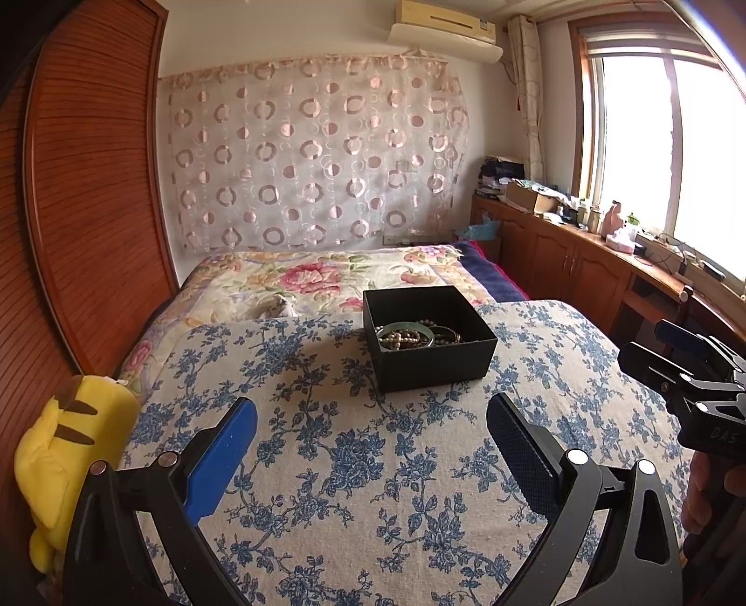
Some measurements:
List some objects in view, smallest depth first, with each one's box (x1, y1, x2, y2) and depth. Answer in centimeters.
floral bedspread: [125, 301, 691, 606]; 19.9 cm
black box: [363, 286, 497, 393]; 28.9 cm
floral bedspread: [120, 246, 494, 401]; 109.1 cm
wooden cabinet: [565, 241, 630, 334]; 110.2 cm
wooden cabinet: [526, 223, 575, 300]; 139.2 cm
cardboard box: [505, 182, 558, 214]; 149.6 cm
wooden cabinet: [471, 198, 535, 290]; 170.1 cm
beige curtain: [159, 55, 468, 251]; 176.1 cm

